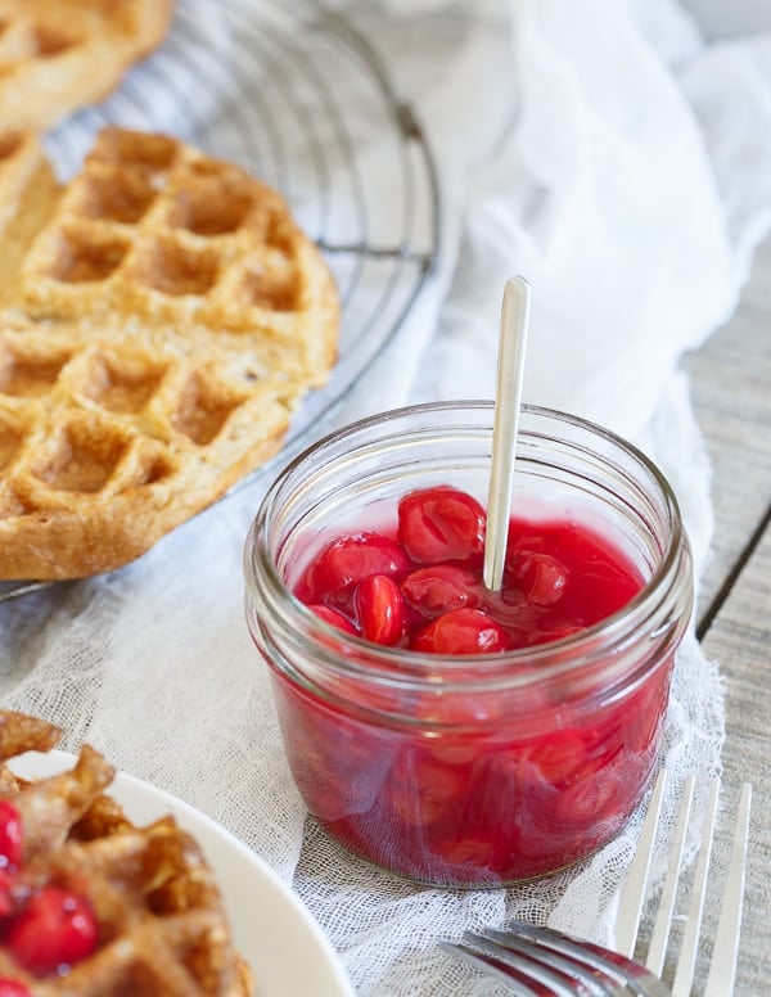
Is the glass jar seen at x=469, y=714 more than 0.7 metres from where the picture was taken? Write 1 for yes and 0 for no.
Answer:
0
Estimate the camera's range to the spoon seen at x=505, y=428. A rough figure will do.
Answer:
~0.37 metres
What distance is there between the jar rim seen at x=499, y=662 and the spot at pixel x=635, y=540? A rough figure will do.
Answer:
~0.07 metres
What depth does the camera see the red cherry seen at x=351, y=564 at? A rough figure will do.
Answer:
~0.39 metres
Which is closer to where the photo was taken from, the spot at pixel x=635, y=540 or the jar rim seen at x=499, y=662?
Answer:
The jar rim seen at x=499, y=662
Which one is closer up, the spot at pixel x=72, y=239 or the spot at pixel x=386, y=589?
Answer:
The spot at pixel x=386, y=589
